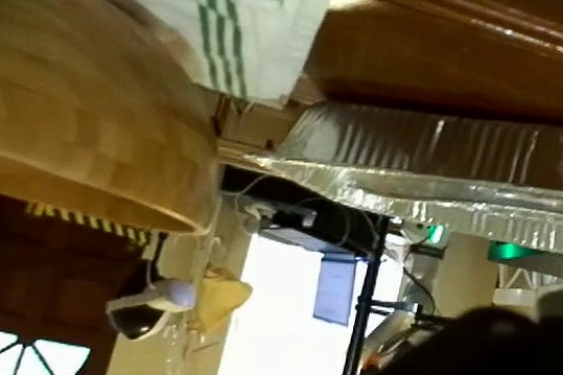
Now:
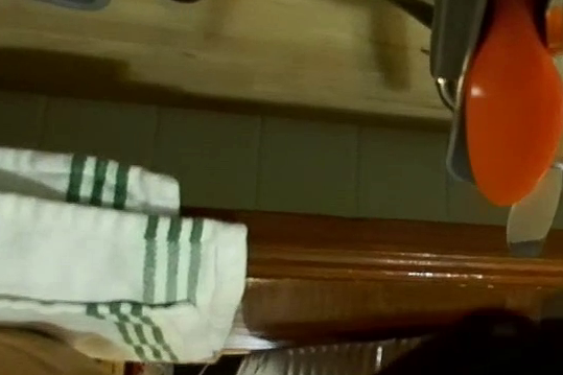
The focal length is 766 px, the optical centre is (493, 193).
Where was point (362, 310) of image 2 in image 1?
[436, 69]
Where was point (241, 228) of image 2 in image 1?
out of view
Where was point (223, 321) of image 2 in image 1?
[301, 46]
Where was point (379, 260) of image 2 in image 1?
[469, 3]
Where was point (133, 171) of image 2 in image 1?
out of view
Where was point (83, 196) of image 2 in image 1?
out of view
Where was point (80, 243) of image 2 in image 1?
out of view
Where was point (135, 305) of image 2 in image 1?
out of view
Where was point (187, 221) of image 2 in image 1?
out of view
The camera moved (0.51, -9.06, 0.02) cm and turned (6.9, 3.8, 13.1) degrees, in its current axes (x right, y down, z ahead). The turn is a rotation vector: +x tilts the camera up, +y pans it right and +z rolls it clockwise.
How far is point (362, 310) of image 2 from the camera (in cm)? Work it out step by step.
Match in image 1: (436, 69)
Lens distortion: small
Without the rotation = (436, 69) rotated by (-6.9, -3.8, -13.1) degrees = (370, 183)
Parallax in y = 183 - 310 = -127 px
Pixels from centre = 183 - 193 = -10 px
Depth = (focal length · move down - pixels from centre · move ahead) / parallax = (766 · (-9.06) - (-10) · 0.02) / (-127) = (-6939.96 - (-0.2)) / (-127) = -6939.76 / (-127) = 54.6 cm
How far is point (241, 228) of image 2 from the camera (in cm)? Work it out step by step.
Match in image 1: out of view, so can't triangulate
Estimated depth ≈ 43.6 cm
